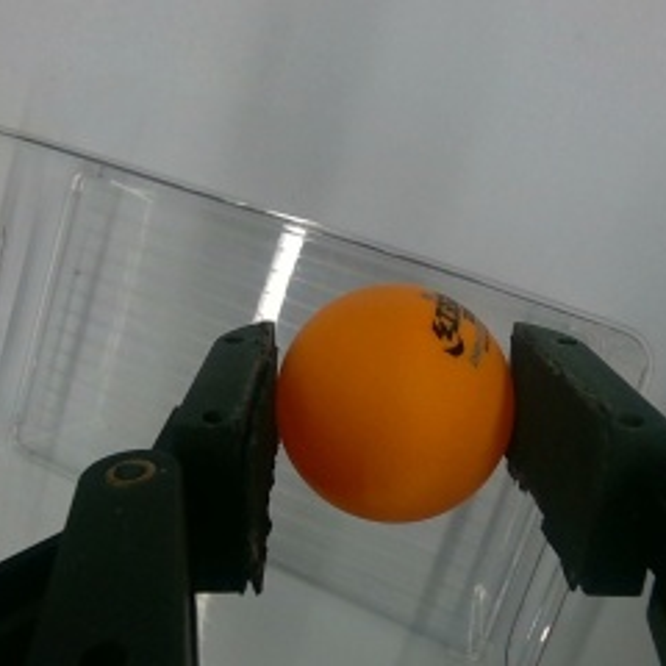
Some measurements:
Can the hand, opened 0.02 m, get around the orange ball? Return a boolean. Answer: false
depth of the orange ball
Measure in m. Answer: 0.080
